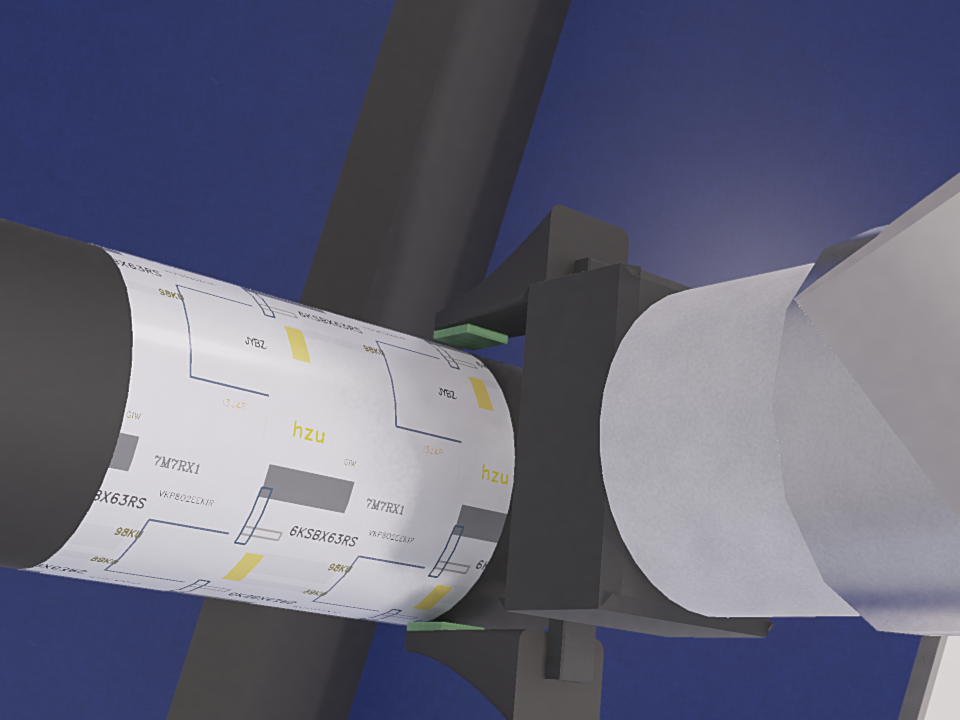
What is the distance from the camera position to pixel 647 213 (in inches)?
61.76

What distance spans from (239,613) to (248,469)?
0.149 meters

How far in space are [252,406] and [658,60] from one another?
1.274 m

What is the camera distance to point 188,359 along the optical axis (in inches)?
13.95

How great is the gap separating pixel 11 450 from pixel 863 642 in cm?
131.9

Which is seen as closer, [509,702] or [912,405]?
[912,405]

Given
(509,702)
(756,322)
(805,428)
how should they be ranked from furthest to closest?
(509,702) → (756,322) → (805,428)

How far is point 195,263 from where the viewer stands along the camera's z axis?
156.4 cm

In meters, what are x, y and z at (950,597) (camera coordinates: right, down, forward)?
(0.084, 0.042, 0.288)

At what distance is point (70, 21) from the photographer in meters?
1.581

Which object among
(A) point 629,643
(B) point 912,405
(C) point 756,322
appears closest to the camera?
(B) point 912,405

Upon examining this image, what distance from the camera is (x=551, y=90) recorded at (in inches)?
62.10

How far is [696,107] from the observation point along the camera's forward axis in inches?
62.06

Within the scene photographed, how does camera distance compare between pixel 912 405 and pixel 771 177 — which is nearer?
pixel 912 405

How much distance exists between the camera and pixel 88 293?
0.345 meters

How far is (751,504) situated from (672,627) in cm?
6.8

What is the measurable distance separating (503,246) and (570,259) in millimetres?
1165

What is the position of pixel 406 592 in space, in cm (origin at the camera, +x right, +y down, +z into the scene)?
(-1.8, 5.8, 40.6)

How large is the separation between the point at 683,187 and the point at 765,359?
1.281 m

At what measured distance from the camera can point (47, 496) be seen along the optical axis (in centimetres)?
33.8

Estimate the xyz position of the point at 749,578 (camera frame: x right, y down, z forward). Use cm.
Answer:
(5.4, 4.4, 32.3)

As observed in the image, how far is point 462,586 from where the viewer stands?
413mm

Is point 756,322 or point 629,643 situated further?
point 629,643
